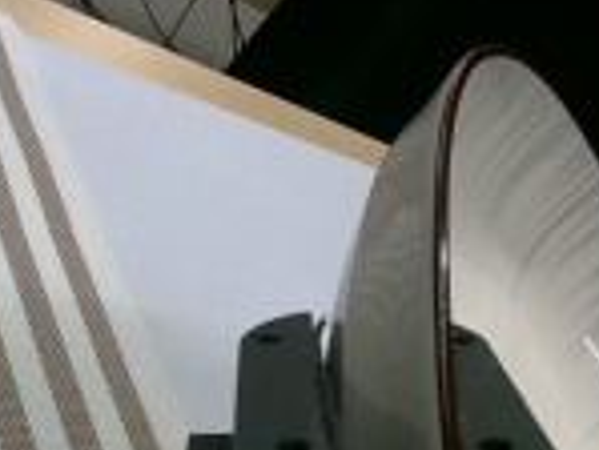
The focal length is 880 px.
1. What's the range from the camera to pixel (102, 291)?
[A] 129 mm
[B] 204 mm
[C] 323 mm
[C] 323 mm
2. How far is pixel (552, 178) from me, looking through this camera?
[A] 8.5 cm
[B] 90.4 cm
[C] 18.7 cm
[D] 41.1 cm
[C] 18.7 cm
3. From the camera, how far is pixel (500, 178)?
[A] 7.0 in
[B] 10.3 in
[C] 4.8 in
[A] 7.0 in
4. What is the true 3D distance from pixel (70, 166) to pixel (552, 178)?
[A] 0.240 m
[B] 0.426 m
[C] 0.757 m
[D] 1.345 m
[A] 0.240 m
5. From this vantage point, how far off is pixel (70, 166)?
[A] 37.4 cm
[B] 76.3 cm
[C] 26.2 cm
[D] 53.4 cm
[A] 37.4 cm
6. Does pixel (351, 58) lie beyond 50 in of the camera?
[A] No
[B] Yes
[B] Yes
